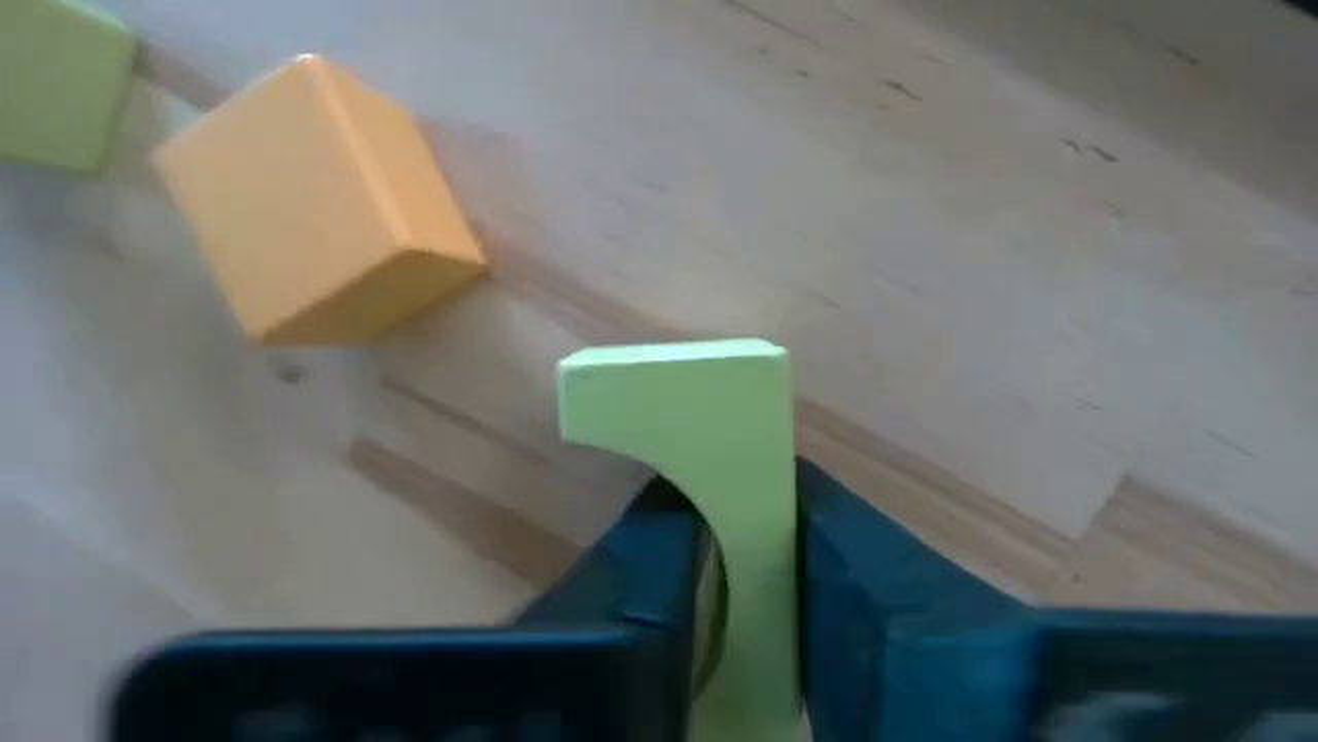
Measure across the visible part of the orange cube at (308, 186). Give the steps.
Real span ~ 4.2 cm
Edges: (252, 83), (387, 331)
Span in the image = sqrt((387 - 252)**2 + (331 - 83)**2) = 282 px
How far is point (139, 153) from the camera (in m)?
0.126
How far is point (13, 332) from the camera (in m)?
0.132
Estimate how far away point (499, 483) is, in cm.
12.2
